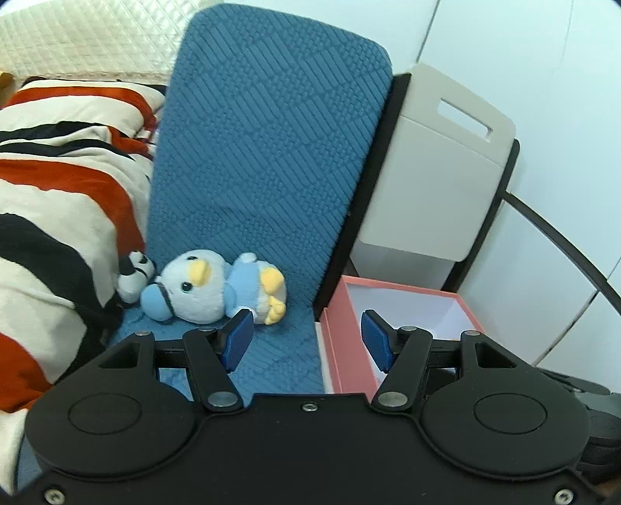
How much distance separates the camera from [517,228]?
59.1 cm

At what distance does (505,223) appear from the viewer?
63.1 cm

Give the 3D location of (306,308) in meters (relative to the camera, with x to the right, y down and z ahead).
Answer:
(-0.012, 0.112, 0.608)

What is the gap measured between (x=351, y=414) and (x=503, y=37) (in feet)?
3.507

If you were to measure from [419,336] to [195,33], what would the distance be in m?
0.504

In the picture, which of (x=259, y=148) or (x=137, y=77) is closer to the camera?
(x=259, y=148)

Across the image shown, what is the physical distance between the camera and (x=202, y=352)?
0.085 meters

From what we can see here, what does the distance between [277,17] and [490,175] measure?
1.630 feet

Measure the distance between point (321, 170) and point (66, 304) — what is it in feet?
1.443

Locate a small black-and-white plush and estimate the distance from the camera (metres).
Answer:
[134, 278], 0.439 metres

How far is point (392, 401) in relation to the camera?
0.061 metres

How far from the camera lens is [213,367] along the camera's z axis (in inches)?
3.00

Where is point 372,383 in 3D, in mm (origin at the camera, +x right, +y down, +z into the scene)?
(78, 167, 351)

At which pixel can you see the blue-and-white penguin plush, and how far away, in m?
(209, 289), 0.454 m

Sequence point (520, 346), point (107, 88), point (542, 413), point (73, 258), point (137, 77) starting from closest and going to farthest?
point (542, 413)
point (73, 258)
point (520, 346)
point (107, 88)
point (137, 77)

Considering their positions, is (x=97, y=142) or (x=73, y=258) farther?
(x=97, y=142)

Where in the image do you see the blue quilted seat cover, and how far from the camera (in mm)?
(268, 147), 455 mm

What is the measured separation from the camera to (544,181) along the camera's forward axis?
0.517m

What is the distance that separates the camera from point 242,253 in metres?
0.549

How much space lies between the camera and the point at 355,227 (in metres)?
0.516
